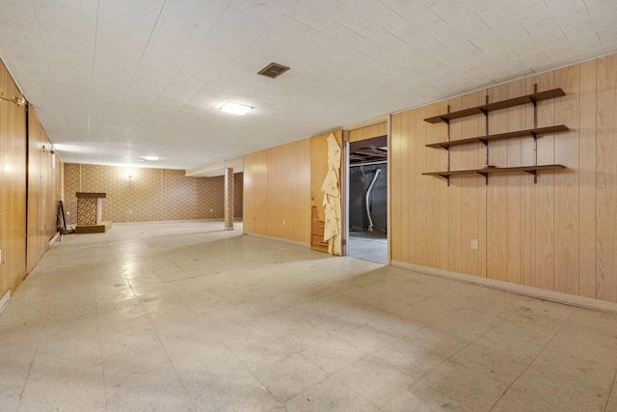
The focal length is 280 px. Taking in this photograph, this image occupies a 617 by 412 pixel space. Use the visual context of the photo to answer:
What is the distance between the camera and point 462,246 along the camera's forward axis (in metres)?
3.89

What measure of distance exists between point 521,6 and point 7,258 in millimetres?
5321

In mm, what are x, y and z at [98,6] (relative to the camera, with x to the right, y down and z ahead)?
(-1541, -1466, 2086)

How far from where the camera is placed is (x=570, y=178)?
3.03 m

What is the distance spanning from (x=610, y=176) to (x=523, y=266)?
4.05 feet

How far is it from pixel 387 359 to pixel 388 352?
0.30 feet

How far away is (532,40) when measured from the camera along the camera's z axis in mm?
2561

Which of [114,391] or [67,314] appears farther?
[67,314]

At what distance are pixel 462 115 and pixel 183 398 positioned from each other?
13.8 feet

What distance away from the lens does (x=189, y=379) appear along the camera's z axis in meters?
1.72

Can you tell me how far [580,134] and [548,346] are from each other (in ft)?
7.35

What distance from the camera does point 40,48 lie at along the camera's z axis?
269 centimetres

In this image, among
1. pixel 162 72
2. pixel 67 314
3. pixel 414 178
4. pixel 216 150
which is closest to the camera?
pixel 67 314

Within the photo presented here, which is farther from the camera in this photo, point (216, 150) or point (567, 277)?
point (216, 150)

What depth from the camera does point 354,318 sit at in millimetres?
2637

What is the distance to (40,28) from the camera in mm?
2361

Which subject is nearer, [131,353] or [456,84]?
[131,353]

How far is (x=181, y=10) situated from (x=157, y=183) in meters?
12.5

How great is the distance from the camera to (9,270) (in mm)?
3137

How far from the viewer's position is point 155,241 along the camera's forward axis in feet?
24.3

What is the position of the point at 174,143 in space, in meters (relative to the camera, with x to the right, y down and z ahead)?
(-3.44, -1.60, 7.26)

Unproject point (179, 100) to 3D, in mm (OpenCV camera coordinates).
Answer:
(-1881, -1536, 4148)

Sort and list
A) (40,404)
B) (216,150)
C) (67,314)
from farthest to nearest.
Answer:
(216,150), (67,314), (40,404)
